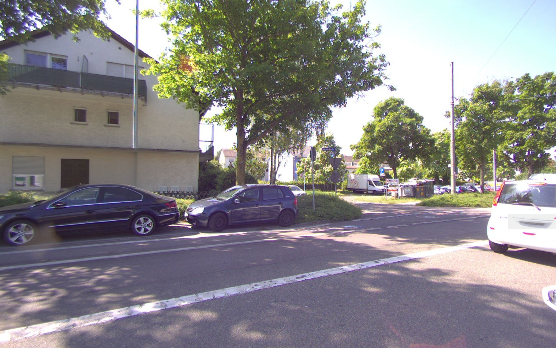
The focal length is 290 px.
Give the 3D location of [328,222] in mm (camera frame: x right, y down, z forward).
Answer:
(1832, 1692, 10747)

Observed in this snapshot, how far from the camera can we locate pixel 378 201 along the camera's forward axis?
72.8ft

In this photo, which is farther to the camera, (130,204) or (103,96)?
(103,96)

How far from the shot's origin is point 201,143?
1966 centimetres

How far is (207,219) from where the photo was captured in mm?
9208

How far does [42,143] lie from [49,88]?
9.00ft

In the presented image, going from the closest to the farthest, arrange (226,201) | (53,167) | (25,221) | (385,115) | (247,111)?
(25,221)
(226,201)
(247,111)
(53,167)
(385,115)

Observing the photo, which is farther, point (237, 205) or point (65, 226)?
point (237, 205)

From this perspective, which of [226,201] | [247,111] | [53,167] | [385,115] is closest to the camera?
[226,201]

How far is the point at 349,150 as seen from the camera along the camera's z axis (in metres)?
29.4

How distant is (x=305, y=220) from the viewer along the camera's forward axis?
36.9 feet

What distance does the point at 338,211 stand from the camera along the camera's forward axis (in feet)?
41.1

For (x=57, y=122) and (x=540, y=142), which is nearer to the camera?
(x=57, y=122)

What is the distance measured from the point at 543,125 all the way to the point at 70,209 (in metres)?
34.7

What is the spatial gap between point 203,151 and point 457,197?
18637mm

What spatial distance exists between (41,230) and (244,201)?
5468 mm

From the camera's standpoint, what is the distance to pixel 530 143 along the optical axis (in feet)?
89.6

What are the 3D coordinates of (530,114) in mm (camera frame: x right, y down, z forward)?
(24704, -5775, 28128)

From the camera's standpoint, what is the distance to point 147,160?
681 inches

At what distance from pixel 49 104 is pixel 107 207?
38.8 feet

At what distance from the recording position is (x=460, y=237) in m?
7.35

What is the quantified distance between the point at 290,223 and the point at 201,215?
131 inches

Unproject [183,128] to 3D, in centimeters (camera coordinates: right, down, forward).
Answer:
(-614, -291, 1808)
